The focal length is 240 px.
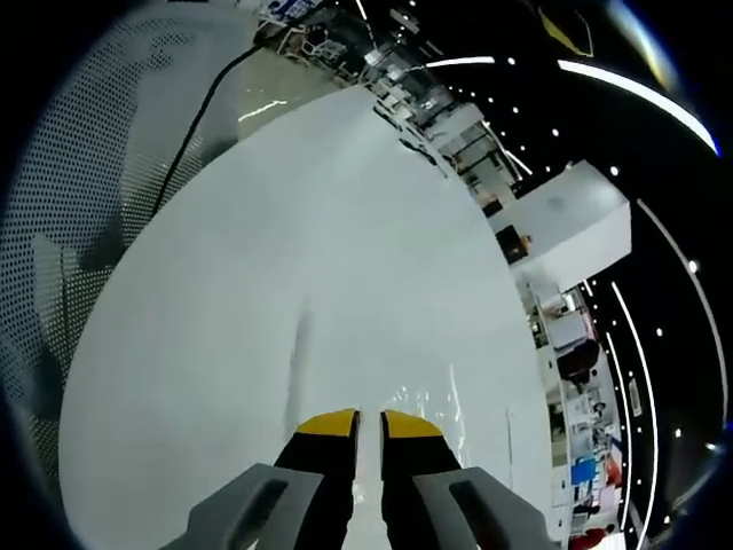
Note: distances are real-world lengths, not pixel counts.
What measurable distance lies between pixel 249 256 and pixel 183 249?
0.052m

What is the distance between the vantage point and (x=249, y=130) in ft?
0.738

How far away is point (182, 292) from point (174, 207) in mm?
71

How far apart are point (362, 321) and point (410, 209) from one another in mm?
302

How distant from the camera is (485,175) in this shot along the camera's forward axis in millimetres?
5256

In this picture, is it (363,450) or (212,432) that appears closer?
(212,432)

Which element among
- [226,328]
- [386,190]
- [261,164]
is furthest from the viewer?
[386,190]

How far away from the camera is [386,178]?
43.3 centimetres

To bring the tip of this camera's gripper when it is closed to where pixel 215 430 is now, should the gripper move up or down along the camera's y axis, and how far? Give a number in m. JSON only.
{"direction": "down", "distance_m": 0.021}

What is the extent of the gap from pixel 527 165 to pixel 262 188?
6.585 metres

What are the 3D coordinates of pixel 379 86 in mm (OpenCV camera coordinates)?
(262, -4434, 3741)

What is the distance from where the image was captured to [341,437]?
3.08 inches

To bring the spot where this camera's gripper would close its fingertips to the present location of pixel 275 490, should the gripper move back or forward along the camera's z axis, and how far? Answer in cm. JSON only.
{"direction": "back", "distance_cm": 8.1}

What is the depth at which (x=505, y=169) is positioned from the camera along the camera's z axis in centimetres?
489.9

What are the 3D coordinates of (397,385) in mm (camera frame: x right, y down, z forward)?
(29, 86, 214)

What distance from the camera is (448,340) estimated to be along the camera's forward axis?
0.316m

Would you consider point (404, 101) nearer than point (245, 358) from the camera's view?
No

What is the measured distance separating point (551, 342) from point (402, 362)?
242.9cm

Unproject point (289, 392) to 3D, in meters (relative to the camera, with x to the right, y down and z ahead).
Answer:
(-0.051, 0.064, 0.144)

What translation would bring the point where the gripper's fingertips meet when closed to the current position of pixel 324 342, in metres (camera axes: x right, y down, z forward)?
(-0.044, -0.019, 0.054)

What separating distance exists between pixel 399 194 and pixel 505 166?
6470 mm

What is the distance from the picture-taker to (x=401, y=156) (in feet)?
2.011

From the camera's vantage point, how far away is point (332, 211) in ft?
0.861

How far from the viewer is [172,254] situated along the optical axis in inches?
4.76

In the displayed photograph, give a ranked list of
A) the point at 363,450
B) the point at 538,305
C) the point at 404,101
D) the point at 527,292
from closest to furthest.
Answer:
the point at 363,450
the point at 538,305
the point at 527,292
the point at 404,101

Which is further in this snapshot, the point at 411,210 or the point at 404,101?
the point at 404,101

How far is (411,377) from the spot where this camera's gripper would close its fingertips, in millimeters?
114
